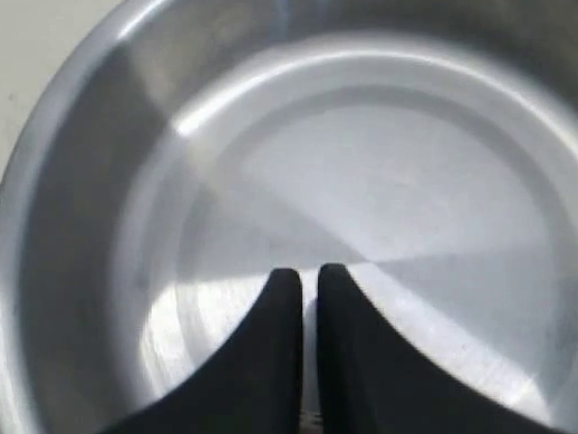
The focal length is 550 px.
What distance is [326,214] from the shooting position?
6.61 inches

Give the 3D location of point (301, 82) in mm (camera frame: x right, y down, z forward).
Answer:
(4, -45, 179)

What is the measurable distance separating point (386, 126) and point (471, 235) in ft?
0.14

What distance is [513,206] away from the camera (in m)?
0.16

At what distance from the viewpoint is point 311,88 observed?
0.18 meters

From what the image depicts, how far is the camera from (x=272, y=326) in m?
0.09

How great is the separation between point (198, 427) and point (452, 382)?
0.108ft

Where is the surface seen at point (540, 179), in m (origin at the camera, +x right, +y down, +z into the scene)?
(0.074, -0.011, 0.164)

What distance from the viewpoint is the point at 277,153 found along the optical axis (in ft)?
0.57

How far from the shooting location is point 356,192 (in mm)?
169

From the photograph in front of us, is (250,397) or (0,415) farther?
(0,415)

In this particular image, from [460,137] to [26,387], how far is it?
135 millimetres

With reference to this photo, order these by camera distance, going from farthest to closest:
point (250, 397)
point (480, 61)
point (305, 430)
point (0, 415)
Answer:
1. point (480, 61)
2. point (305, 430)
3. point (0, 415)
4. point (250, 397)

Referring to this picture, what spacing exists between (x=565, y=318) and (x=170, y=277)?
0.363 ft

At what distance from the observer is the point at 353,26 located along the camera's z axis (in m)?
0.17

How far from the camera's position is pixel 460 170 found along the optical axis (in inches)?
6.63

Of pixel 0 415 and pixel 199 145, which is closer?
pixel 0 415

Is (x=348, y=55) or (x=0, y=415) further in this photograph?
(x=348, y=55)

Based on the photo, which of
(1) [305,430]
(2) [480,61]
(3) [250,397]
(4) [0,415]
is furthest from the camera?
(2) [480,61]

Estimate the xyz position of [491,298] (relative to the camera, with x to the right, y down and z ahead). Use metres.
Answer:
(0.057, 0.023, 0.157)

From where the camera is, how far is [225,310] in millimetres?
161

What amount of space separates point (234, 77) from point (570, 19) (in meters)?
0.10

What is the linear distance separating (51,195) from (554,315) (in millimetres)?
136
